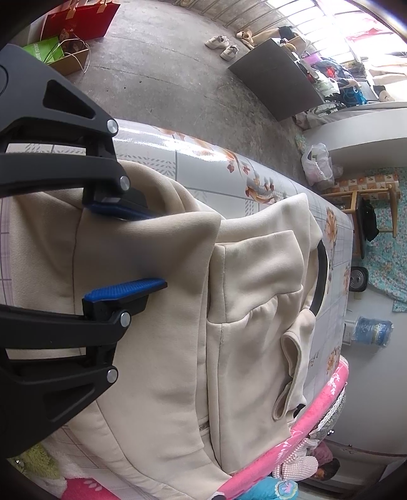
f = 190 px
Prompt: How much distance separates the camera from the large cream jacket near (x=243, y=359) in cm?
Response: 17.2

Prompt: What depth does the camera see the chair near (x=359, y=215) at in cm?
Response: 94.9

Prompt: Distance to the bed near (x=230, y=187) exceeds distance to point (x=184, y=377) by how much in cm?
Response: 4.4

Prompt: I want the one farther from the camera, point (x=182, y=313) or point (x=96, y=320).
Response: point (x=182, y=313)

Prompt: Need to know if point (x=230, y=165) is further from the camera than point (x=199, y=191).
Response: Yes.

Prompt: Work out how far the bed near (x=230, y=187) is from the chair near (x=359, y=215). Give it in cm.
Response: 125.5

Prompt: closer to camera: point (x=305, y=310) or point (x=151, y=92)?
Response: point (x=305, y=310)

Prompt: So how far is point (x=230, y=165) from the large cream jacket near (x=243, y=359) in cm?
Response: 19.5

